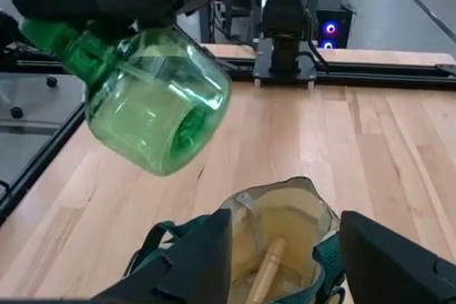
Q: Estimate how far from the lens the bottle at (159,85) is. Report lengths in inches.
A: 8.1
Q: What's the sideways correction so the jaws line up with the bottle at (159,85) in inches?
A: 2.7 to the left
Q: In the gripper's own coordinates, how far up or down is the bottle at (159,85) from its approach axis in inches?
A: 1.1 up
